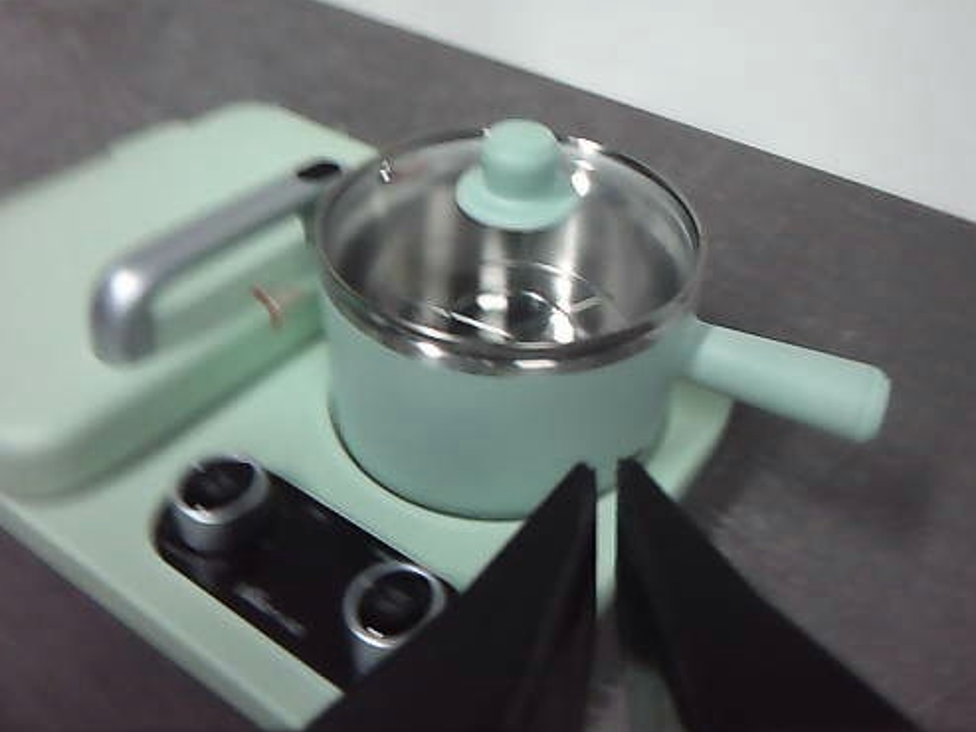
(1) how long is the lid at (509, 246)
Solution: 15.3 cm
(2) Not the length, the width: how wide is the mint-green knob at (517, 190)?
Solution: 4.4 cm
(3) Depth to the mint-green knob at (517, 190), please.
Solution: 34.2 cm
